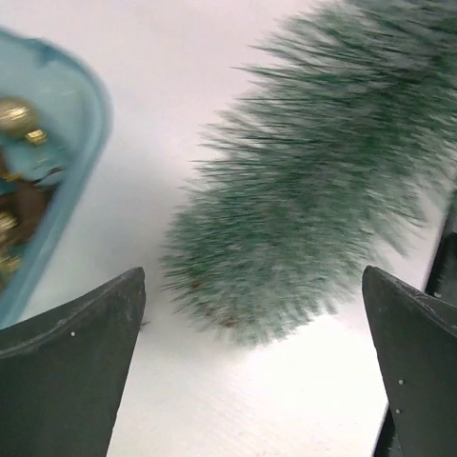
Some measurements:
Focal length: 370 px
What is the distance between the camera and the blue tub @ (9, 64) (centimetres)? 32.3 cm
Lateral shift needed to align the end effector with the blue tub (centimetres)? left by 21.6 cm
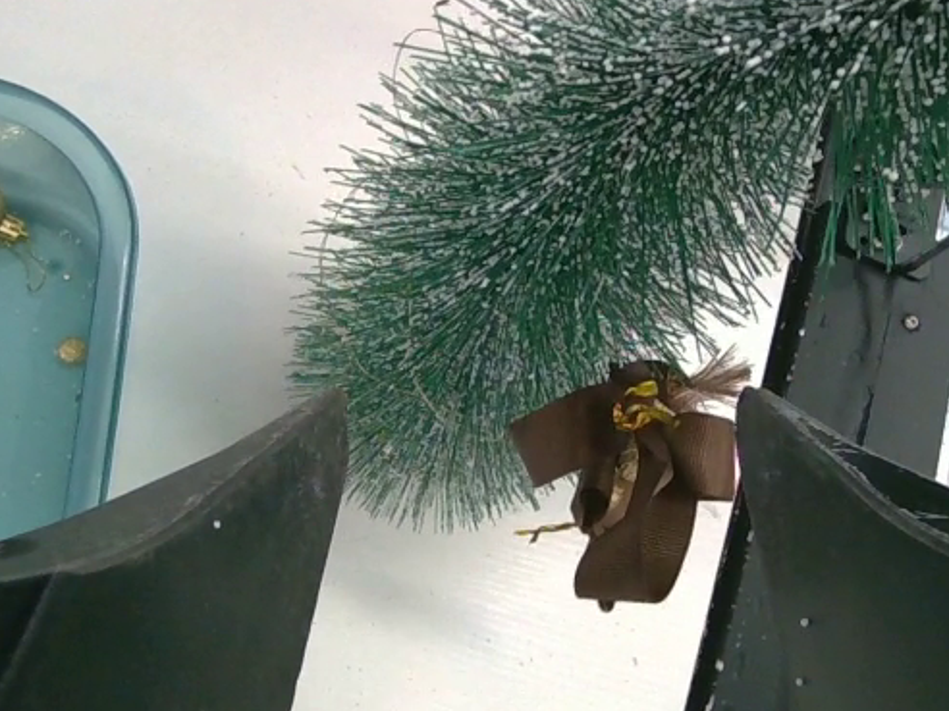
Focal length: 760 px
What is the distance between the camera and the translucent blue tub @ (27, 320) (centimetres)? 38.8 cm
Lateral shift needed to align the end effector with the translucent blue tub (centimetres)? left by 26.9 cm
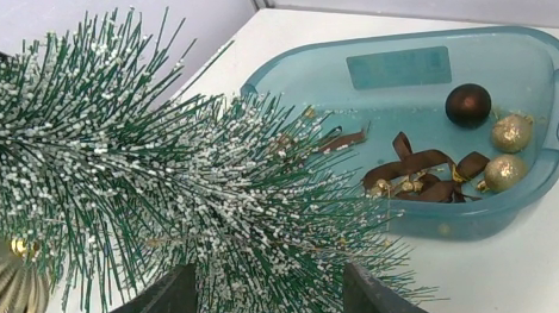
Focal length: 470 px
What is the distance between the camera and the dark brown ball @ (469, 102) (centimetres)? 49.8 cm
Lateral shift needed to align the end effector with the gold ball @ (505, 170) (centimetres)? right by 22.2 cm
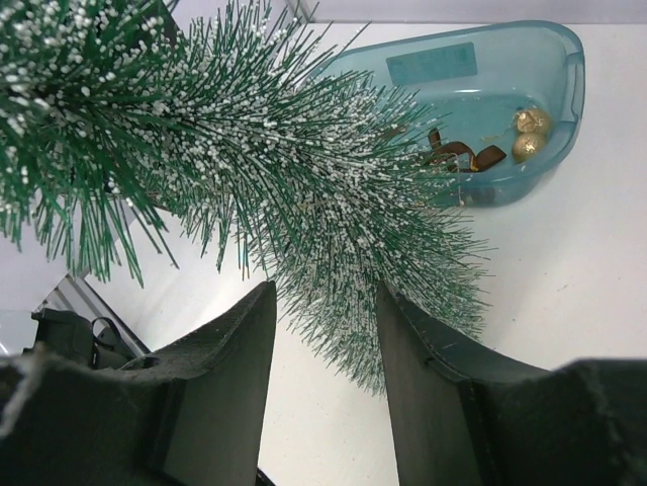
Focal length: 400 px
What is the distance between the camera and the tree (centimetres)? 11.5 cm
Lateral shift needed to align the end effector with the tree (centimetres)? left by 3.2 cm
